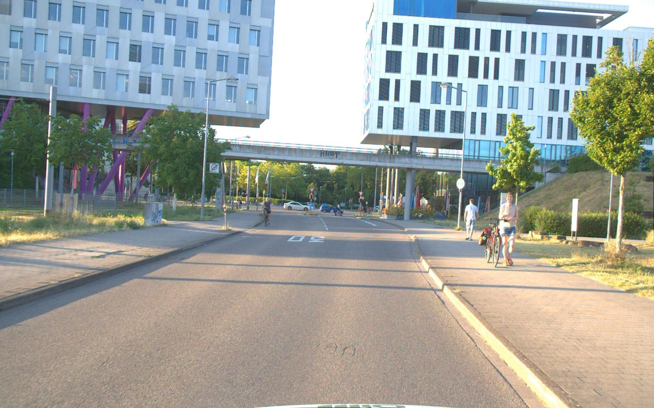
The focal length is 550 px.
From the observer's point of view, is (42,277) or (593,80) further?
(593,80)

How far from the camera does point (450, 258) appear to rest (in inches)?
618

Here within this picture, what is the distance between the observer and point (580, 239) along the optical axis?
2875cm

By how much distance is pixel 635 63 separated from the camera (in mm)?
13852

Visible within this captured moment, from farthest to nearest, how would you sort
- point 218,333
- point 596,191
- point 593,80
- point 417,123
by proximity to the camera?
point 417,123, point 596,191, point 593,80, point 218,333

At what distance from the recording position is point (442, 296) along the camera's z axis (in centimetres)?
971

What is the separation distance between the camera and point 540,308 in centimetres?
819

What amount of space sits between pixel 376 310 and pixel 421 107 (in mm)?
65272

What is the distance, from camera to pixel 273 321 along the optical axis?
7.38 metres

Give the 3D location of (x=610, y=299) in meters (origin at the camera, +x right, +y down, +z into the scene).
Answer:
(4.64, 1.57, 9.17)

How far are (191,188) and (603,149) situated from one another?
31469mm

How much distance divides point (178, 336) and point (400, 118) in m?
66.8

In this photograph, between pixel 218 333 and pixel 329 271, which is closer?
pixel 218 333

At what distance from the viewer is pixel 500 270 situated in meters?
12.9

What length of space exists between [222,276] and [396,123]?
61.5 meters

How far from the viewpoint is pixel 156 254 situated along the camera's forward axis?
48.9 feet

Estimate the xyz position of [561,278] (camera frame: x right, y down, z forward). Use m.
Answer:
(4.89, 1.58, 11.73)

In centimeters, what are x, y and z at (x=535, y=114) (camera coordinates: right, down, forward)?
(2652, -1077, 7187)

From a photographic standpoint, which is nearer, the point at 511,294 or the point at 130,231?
the point at 511,294

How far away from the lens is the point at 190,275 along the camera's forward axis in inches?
464

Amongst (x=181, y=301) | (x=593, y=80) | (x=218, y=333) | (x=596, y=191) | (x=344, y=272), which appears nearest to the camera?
(x=218, y=333)

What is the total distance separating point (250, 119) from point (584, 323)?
227 feet

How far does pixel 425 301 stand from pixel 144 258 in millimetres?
7779
